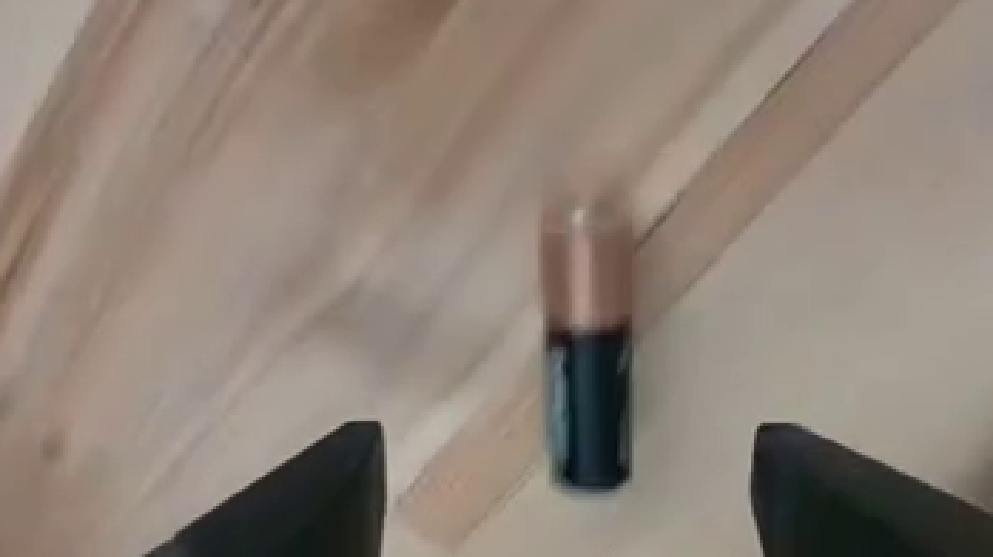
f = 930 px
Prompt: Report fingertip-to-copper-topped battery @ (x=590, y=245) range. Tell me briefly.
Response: 5.0 centimeters away.

